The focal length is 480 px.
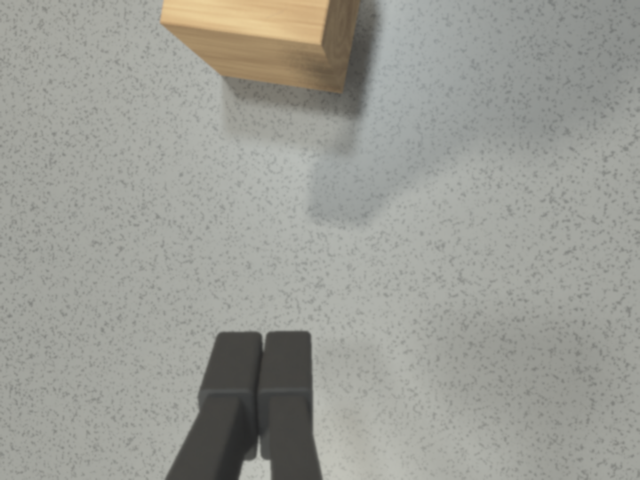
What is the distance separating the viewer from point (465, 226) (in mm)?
174

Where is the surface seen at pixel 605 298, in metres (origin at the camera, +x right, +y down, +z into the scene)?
(0.099, 0.020, 0.166)

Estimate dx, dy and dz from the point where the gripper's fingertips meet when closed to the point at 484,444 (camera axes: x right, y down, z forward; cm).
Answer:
(7.3, 4.4, 5.7)

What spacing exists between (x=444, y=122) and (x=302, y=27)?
67 mm

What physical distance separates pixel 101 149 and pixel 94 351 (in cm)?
8.4

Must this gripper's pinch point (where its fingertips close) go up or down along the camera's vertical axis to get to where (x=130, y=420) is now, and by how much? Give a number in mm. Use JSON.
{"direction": "down", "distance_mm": 44}

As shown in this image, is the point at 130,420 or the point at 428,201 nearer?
the point at 428,201

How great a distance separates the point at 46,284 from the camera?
20.3 cm

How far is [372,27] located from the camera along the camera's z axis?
178 mm

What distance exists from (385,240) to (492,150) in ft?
0.164

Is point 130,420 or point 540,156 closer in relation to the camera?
point 540,156

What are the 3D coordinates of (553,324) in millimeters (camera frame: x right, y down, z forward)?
(82, 30, 169)

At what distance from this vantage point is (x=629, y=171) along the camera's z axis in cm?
16.4

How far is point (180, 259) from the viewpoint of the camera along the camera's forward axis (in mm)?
193

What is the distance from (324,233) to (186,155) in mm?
64

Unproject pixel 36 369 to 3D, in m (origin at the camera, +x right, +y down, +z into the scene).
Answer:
(-0.121, 0.055, 0.205)

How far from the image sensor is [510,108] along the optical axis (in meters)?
0.170

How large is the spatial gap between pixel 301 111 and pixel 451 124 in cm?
5.6

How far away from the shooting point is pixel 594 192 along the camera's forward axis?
166mm

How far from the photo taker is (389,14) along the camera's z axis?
0.177m

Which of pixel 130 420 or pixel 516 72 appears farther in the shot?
pixel 130 420

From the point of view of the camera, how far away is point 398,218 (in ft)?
0.583

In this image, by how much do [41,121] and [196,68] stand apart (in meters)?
0.072

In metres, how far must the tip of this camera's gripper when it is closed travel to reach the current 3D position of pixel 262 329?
0.071
